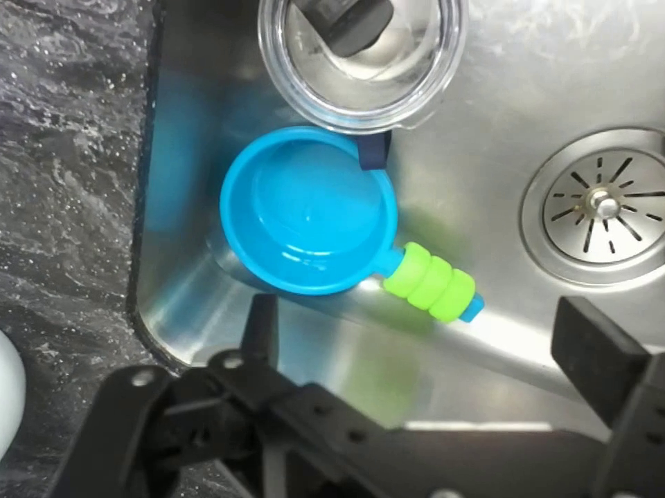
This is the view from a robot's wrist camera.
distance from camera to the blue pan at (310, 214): 38.0 centimeters
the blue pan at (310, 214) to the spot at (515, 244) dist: 15.1 centimeters
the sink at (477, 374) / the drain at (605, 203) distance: 15.7 centimeters
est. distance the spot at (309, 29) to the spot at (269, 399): 18.7 centimeters
